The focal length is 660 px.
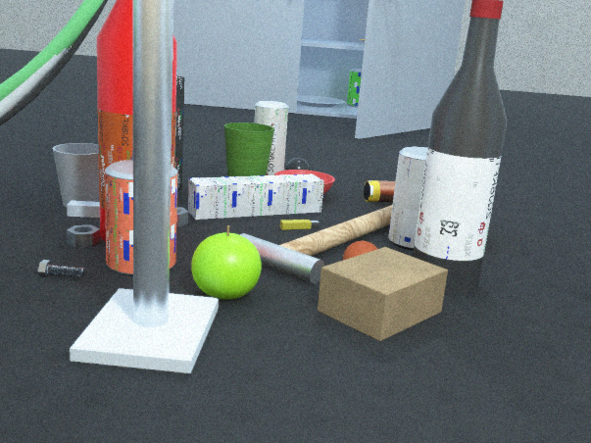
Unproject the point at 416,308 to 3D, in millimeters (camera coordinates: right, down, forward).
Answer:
(114, 82, 620)

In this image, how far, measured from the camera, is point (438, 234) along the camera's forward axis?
0.689 metres

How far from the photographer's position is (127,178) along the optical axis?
25.60 inches

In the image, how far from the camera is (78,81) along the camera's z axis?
2.161 meters

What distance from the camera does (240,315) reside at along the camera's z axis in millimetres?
620

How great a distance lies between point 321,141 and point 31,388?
3.535ft

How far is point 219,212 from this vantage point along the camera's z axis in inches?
35.05

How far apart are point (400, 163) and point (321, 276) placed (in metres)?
0.248

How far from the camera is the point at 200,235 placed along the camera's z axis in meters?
0.822

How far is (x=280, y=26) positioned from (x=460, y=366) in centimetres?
139.1

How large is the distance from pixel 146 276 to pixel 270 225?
0.357 metres

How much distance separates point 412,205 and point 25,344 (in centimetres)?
47.0

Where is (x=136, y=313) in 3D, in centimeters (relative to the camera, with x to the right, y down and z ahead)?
(-13.3, 7.7, 55.1)

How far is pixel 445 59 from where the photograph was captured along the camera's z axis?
1.734m

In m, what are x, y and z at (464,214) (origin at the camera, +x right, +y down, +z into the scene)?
(0.174, -0.008, 0.675)

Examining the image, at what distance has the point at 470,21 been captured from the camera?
0.651m

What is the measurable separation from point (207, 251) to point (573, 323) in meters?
0.372

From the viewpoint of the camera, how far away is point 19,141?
4.104ft
